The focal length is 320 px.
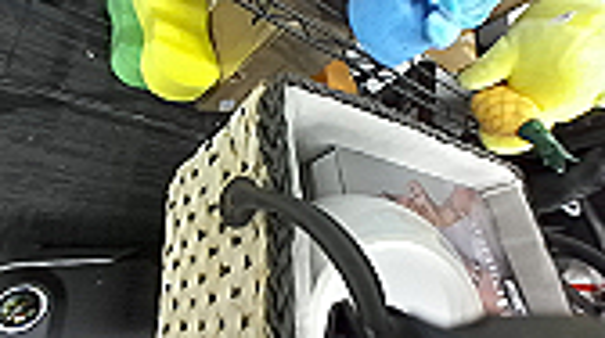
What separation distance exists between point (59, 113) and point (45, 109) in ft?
0.08

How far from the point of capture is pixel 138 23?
1.744ft

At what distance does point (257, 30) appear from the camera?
0.48 metres

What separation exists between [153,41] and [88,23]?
355mm

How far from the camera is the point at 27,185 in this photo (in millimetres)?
611

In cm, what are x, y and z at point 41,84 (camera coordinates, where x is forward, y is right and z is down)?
(64.9, -52.0, -19.0)

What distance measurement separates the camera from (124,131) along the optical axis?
0.73 metres

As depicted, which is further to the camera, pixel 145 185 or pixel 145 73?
pixel 145 185

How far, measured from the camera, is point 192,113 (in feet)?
2.76

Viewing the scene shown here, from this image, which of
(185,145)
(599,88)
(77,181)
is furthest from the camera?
(185,145)

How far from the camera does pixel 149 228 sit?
72.8 centimetres

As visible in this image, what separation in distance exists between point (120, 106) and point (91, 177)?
177 mm

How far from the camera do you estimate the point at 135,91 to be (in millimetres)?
761

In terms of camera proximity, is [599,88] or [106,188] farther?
[106,188]

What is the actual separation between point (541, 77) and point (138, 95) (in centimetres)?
79.7

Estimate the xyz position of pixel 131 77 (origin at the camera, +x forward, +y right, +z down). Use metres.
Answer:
(0.569, -0.295, -0.179)

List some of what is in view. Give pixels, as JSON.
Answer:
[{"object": "basket", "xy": [228, 264]}]

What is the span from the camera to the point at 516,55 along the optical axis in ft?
1.60
